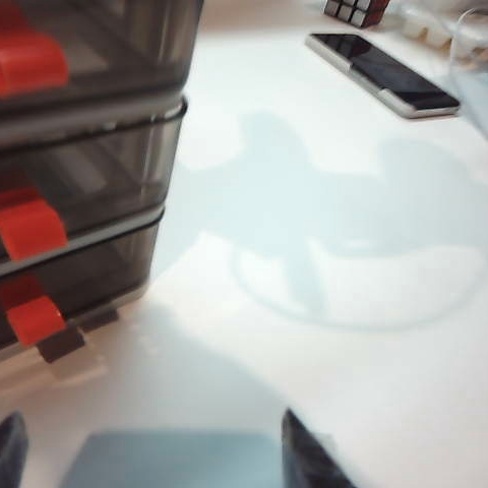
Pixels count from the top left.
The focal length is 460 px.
The phone at [404, 90] — how far ahead of the fingertips along the approach axis? In centimeters, please.
About 38.6 cm.

Which way, and how far, should the hand shift sideways to be centered on the phone at [404, 90]? In centimeters, please.
19.7 cm right.

